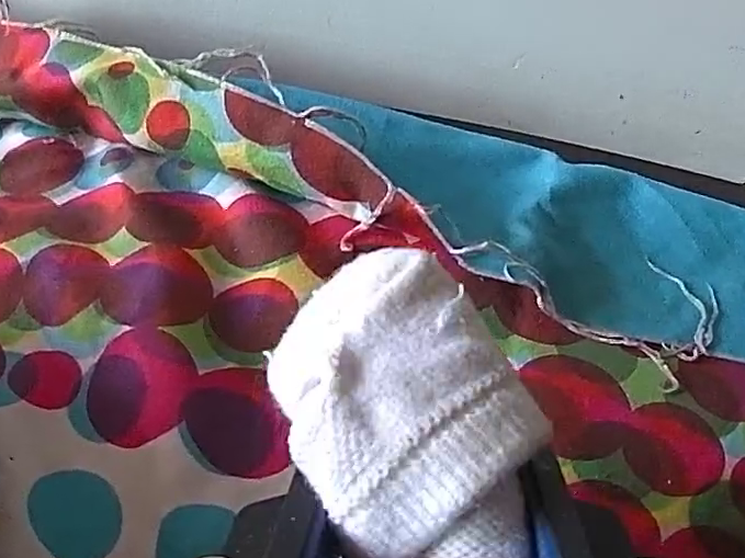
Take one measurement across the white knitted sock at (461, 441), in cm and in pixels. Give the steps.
Real size ~ 3.4 cm
Edges: (335, 524), (530, 397)
Size in pixels = sqrt((530 - 335)**2 + (524 - 397)**2) = 233 px
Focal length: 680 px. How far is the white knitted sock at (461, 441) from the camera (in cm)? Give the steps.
Distance = focal length * real size / size in pixels = 680 * 3.4 / 233 = 9.9 cm
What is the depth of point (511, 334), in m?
0.188
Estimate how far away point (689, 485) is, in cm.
15.7
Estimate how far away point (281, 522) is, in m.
0.089
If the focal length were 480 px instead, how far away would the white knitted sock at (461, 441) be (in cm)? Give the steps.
Distance = focal length * real size / size in pixels = 480 * 3.4 / 233 = 7.0 cm
